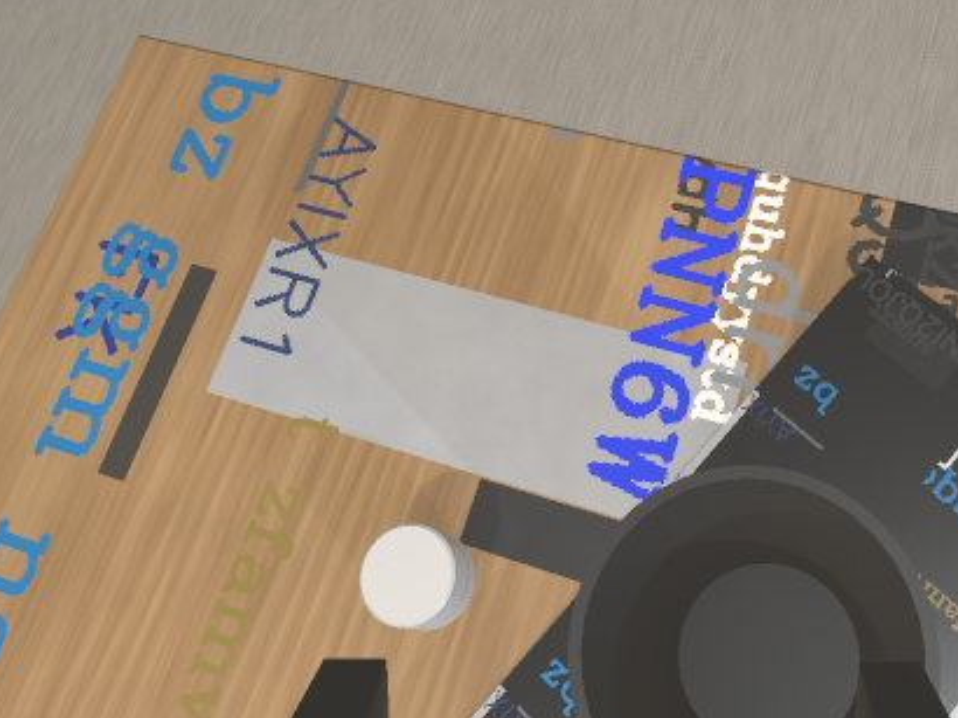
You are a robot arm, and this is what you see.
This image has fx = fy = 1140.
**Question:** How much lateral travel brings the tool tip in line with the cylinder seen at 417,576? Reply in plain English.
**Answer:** 0.061 m left, approximately.

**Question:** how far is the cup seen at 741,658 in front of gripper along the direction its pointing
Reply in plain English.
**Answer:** Still 0.123 m.

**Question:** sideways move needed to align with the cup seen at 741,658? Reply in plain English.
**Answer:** About 0.031 m right, I think.

